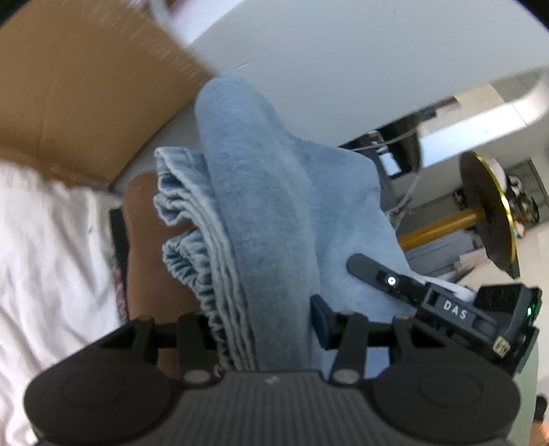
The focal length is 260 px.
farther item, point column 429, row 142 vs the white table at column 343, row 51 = point column 429, row 142
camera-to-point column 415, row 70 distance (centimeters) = 18.9
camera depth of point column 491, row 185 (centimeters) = 63.9
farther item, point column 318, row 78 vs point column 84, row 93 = point column 318, row 78
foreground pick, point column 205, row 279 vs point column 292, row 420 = point column 292, row 420
